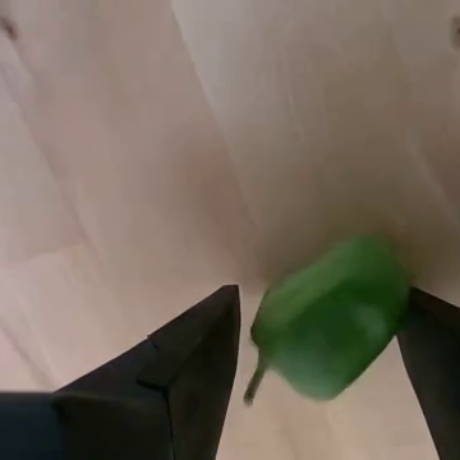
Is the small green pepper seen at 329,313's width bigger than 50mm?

Nope.

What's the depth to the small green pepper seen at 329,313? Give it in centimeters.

9

